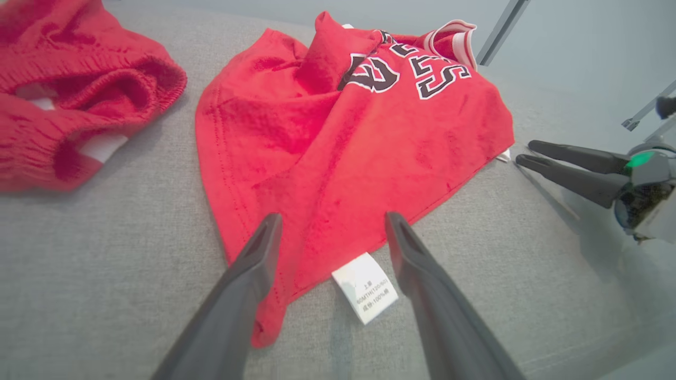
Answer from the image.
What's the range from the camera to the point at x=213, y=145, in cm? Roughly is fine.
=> 17 cm
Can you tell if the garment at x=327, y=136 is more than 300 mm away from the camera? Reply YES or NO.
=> NO
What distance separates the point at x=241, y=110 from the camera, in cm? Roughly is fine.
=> 18 cm
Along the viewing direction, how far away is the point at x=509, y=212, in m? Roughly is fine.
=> 0.21 m
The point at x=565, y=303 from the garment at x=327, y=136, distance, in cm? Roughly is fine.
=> 22 cm
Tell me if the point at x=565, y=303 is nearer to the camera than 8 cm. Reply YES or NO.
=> NO
